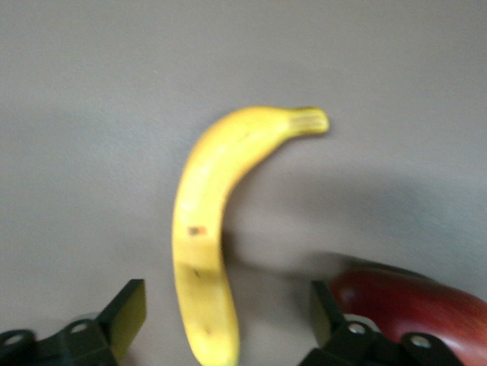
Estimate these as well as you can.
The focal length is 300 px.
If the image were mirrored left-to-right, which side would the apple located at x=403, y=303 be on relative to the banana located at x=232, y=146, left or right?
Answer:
left
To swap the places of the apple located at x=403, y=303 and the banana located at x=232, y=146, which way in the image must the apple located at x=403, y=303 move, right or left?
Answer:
left
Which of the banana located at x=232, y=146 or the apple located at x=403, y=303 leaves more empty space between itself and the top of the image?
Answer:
the apple
